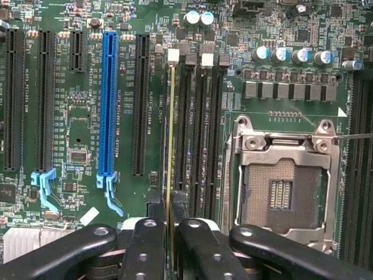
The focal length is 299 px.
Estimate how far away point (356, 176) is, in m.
0.196
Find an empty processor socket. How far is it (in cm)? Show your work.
Position in the image: (281, 192)
Edges: (225, 177), (337, 185)
Size in the image = √((337 − 225)² + (185 − 177)²) = 112 px
True size ≈ 7.6 cm
Distance = focal length × true size / size in the image = 299 × 7.6 / 112 = 20.3 cm
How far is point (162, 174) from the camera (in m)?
0.197
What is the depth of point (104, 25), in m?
0.194
